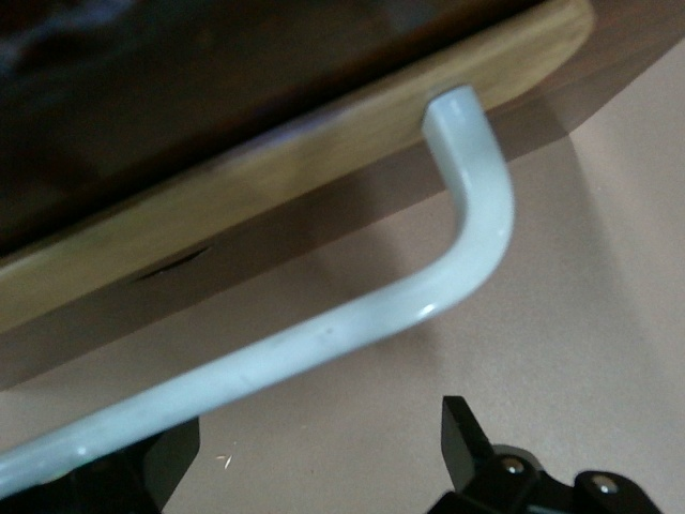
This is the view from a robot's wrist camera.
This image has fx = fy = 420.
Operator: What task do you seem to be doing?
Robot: Reaching for a handle
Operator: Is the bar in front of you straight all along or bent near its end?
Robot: Bent near its end
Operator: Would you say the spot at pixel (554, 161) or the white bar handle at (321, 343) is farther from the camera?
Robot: The spot at pixel (554, 161).
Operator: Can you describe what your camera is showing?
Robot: A pale, curved bar handle is attached to a wooden edge in front of a plain beige surface, with black gripper parts visible at the bottom.
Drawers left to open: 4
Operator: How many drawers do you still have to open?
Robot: I still have 4 drawers to open.
